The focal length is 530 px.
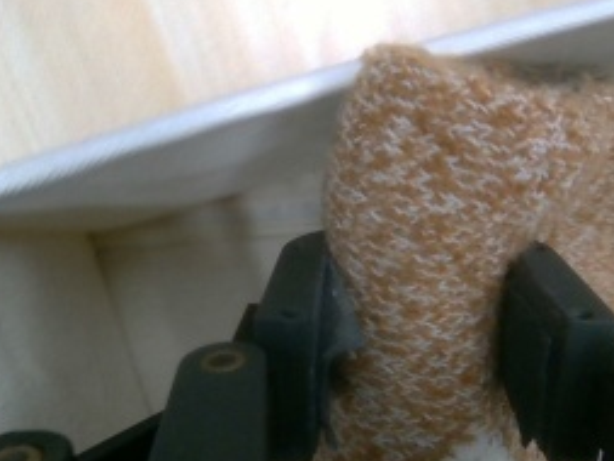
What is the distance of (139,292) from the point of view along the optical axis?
19.3cm

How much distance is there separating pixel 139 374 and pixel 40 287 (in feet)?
0.230

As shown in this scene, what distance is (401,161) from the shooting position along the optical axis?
0.274 ft

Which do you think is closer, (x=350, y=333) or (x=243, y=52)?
(x=350, y=333)

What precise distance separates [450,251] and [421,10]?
145mm

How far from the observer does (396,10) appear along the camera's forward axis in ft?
0.651

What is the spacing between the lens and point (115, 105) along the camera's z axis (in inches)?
7.74

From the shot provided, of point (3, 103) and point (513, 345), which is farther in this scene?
point (3, 103)

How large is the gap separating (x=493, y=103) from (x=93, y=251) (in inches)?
5.90

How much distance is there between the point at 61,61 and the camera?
0.196 meters

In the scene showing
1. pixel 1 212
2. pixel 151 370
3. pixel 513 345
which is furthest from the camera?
pixel 151 370

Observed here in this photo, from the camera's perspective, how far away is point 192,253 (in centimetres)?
19.4

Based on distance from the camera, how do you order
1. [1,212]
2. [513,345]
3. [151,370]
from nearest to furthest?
[513,345]
[1,212]
[151,370]

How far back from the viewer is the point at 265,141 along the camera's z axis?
0.346 ft

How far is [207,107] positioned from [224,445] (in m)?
0.064

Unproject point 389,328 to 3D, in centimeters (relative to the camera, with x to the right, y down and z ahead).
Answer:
(1.4, 1.6, 8.6)

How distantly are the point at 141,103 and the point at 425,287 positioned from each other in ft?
0.483

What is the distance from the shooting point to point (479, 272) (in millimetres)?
85

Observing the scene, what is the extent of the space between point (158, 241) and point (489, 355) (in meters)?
0.135

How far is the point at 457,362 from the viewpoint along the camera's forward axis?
0.086m

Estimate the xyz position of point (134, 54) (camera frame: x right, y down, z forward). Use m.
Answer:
(-0.061, -0.063, 0.196)

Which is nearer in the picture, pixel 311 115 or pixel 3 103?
pixel 311 115

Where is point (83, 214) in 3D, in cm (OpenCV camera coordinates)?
(-5.3, -0.4, 13.1)
